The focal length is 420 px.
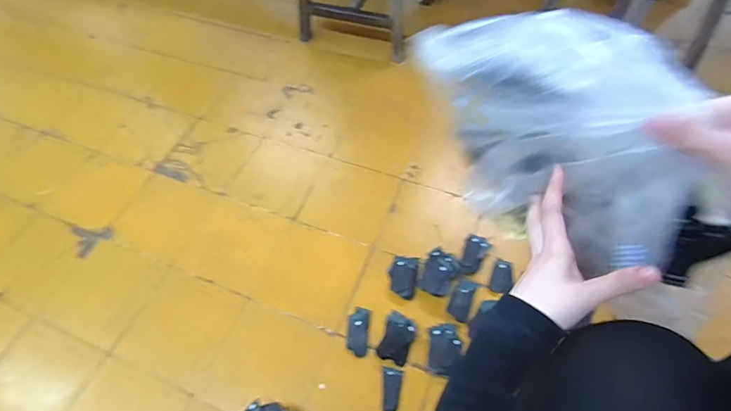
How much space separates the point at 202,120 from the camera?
110.6 cm

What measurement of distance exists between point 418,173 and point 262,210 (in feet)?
1.24

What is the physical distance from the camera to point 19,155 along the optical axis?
3.427ft

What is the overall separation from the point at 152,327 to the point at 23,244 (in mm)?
376

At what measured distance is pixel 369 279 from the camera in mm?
854

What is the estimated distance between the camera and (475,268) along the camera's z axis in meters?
0.86

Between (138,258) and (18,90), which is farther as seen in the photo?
(18,90)

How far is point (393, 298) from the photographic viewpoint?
32.75 inches

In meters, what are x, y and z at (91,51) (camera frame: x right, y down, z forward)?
(-0.825, -0.464, 1.248)

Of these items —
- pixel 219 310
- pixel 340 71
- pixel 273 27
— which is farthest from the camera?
pixel 273 27

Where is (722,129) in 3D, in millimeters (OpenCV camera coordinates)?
(236, -51, 274)

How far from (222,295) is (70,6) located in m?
1.20

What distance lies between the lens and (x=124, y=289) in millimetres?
865

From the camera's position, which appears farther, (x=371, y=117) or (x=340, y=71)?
(x=340, y=71)

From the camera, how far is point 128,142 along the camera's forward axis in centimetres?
107.1

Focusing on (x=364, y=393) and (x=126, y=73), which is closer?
(x=364, y=393)

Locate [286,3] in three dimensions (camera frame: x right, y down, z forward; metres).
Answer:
(-0.298, -0.763, 1.561)

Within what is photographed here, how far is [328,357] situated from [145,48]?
106.6cm

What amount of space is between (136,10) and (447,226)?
1225 mm

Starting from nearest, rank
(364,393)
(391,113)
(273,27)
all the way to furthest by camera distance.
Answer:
(364,393) < (391,113) < (273,27)

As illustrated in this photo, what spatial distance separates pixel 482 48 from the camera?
35.7cm

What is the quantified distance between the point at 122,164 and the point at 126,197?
0.10 metres

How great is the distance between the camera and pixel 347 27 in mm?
1286
